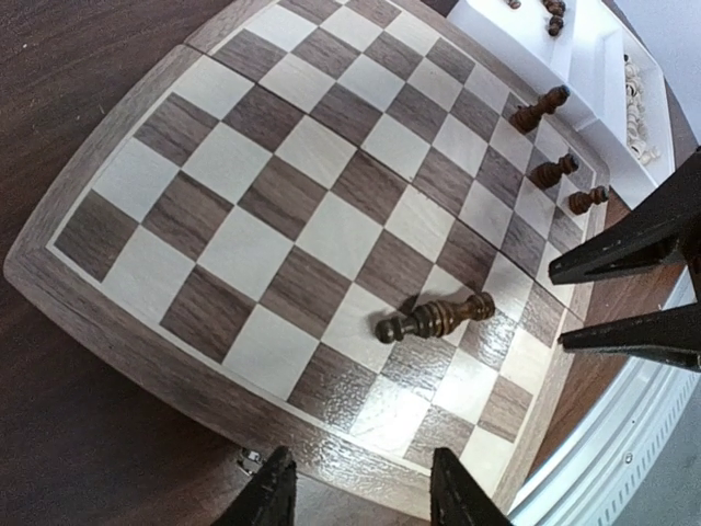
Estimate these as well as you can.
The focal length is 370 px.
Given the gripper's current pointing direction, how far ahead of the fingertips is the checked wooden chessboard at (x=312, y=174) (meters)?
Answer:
0.104 m
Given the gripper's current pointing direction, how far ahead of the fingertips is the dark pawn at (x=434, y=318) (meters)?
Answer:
0.074 m
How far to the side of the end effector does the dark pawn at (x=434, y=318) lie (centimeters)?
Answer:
3.0 cm to the right
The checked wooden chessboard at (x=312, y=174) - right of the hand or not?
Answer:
no
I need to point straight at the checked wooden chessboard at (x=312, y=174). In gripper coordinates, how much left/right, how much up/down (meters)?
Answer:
0.024 m to the left, then 0.060 m up
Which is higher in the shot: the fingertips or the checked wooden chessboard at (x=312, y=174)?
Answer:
the checked wooden chessboard at (x=312, y=174)
